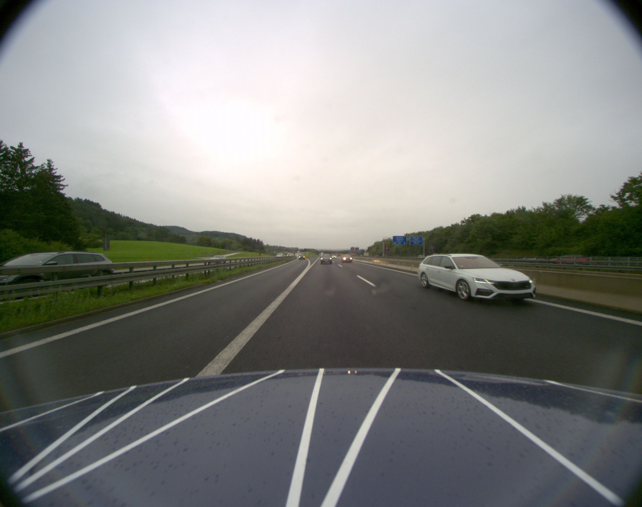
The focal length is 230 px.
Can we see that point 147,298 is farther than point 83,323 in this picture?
Yes

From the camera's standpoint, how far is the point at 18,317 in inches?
193

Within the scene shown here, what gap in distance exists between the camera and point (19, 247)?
1798 centimetres

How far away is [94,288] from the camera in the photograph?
7274 millimetres

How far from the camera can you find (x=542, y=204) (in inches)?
2030

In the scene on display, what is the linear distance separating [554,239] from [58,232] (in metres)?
91.0

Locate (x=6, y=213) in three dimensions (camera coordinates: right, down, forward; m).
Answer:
(-47.46, -6.46, 33.92)

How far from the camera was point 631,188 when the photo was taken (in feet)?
119

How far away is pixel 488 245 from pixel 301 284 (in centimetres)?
6472

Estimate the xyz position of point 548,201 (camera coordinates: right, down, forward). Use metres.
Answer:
(50.56, -12.13, 50.35)

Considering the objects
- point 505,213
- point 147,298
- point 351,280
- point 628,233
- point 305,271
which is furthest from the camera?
point 505,213

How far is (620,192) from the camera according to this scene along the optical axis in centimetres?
3658

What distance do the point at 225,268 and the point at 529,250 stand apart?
6141 centimetres

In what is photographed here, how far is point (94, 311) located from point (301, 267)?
69.6ft

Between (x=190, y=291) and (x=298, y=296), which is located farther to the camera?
(x=190, y=291)

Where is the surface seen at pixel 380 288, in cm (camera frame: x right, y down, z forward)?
(273, 151, 1057)

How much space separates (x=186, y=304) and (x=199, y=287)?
4.34 metres

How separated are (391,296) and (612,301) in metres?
5.53

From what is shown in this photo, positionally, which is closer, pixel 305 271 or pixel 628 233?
pixel 305 271

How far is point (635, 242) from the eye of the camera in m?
32.3

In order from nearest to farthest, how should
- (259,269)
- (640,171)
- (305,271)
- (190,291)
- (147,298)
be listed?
(147,298), (190,291), (305,271), (259,269), (640,171)

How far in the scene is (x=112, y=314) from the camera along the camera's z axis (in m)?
6.95

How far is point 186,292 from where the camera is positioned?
10712mm
